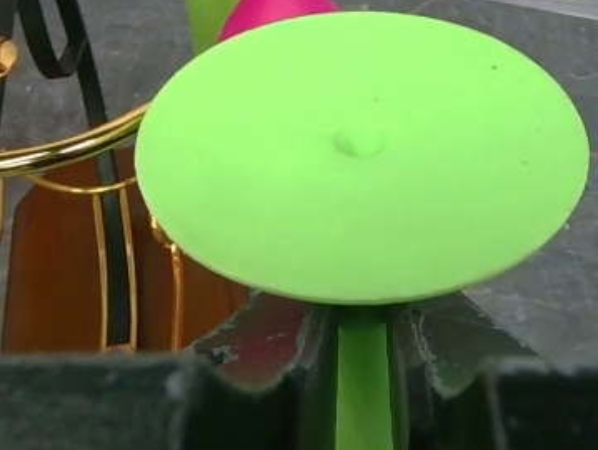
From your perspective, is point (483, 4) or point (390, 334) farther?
point (483, 4)

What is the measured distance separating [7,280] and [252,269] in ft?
1.187

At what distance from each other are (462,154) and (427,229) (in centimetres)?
1.6

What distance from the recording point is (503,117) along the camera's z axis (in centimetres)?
10.7

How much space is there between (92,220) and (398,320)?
0.362 metres

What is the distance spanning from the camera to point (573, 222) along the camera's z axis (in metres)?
0.414

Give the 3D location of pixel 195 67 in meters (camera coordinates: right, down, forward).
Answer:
(-0.019, -0.029, 0.120)

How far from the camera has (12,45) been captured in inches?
9.48

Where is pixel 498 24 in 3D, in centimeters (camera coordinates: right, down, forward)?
(17.2, -17.3, 53.4)

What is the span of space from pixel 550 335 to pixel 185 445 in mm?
371

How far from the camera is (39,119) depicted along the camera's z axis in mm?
504

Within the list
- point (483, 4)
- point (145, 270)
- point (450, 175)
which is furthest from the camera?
point (483, 4)

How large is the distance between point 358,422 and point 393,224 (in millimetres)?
37

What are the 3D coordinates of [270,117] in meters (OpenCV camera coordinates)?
(-0.005, -0.018, 0.111)

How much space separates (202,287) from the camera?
0.398 metres

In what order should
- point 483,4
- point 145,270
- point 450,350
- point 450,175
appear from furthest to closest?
point 483,4 > point 145,270 > point 450,175 > point 450,350

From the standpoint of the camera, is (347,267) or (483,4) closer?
(347,267)

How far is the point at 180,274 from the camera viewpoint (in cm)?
39.9

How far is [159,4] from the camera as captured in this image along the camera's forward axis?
578 millimetres

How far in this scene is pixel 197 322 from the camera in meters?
0.386

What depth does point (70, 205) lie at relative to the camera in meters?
0.437

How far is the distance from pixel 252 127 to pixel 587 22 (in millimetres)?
518

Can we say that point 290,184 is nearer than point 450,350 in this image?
No
